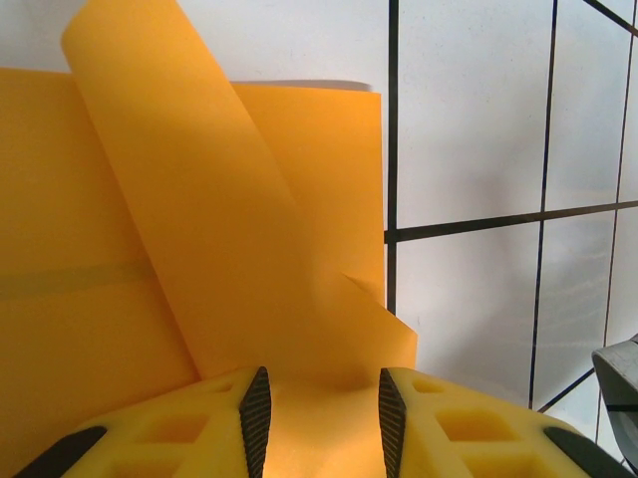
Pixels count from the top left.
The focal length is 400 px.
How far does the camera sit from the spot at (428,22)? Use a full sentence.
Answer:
Judging by eye, the spot at (428,22) is 11.8 cm from the camera.
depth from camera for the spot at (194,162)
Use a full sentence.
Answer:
The depth of the spot at (194,162) is 7.7 cm.
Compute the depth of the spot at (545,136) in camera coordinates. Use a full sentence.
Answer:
The depth of the spot at (545,136) is 17.2 cm.
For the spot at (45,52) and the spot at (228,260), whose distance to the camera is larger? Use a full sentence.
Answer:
Comparing the spot at (228,260) and the spot at (45,52), the more distant object is the spot at (228,260).
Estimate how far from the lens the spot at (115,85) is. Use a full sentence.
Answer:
The range from the camera to the spot at (115,85) is 6.8 cm.
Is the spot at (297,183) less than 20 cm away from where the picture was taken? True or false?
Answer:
True.
